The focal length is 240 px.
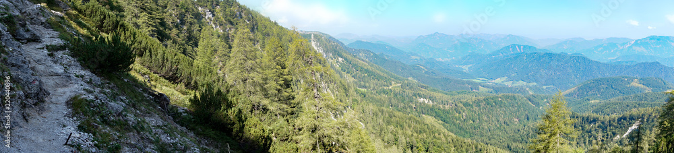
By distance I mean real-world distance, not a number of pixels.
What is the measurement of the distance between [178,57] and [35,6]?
47.4 feet

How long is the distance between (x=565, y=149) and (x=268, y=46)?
36444mm

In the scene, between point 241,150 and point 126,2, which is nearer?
point 241,150

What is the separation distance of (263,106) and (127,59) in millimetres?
16412

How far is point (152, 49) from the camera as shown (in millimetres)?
29094

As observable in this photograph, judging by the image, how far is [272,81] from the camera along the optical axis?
3033cm

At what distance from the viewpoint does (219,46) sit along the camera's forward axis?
4694 centimetres

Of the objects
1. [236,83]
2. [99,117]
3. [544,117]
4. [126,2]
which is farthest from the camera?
[126,2]

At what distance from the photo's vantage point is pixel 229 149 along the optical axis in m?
17.4

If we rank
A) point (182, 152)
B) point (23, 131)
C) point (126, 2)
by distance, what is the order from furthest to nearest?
point (126, 2), point (182, 152), point (23, 131)

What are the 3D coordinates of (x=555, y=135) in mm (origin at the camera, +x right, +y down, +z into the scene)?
(20129, 5459, 22266)

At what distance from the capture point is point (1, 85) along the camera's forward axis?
27.9 ft

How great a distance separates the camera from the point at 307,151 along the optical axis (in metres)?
21.4

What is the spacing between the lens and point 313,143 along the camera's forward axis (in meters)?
21.3

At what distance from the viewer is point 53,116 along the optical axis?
9.43m

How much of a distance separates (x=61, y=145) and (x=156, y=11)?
51.4 metres

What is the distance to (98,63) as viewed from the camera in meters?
15.4

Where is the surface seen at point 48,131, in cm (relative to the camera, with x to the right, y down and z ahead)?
(-1032, 195, 865)

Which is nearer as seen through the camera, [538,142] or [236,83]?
[538,142]

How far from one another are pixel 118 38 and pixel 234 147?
1098cm

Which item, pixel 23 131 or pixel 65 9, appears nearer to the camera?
pixel 23 131

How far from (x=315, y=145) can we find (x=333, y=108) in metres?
3.67

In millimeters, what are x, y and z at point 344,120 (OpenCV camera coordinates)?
(696, 3936, 21734)
